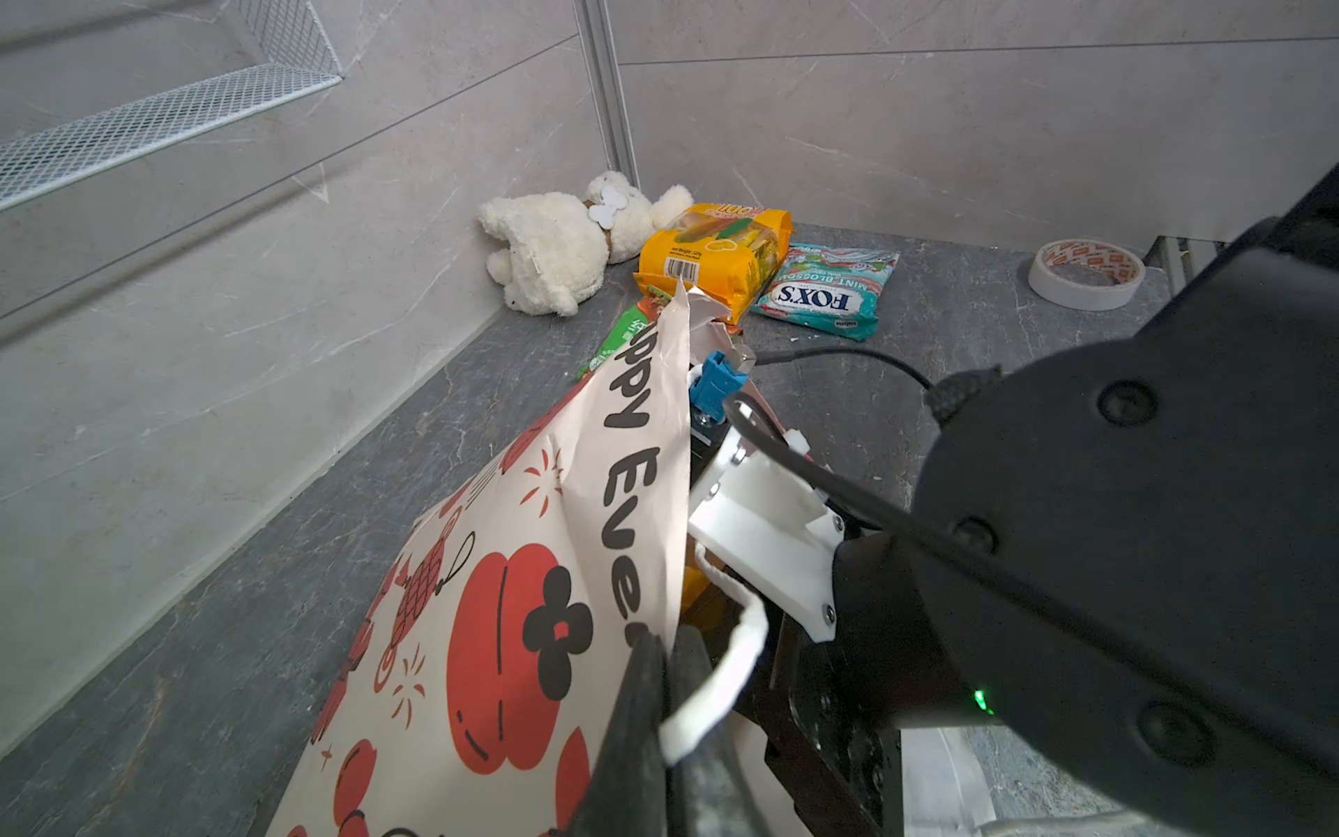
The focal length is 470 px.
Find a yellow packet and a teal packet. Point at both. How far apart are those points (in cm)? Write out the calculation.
Yellow packet: at (722, 245), depth ~ 53.6 cm
Teal packet: at (825, 289), depth ~ 51.0 cm
Difference in the image plane ~ 12.0 cm
Depth difference = 53.6 - 51.0 = 2.6 cm
Straight-line distance = sqrt(difference in the image plane**2 + depth difference**2) = sqrt(12.0**2 + 2.6**2) = 12.3 cm
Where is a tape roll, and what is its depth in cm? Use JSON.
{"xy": [1109, 259], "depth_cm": 49.8}
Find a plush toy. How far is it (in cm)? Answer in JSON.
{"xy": [565, 236], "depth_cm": 56.7}
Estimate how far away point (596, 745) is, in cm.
9.2
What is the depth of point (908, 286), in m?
0.546
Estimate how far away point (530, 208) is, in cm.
56.8
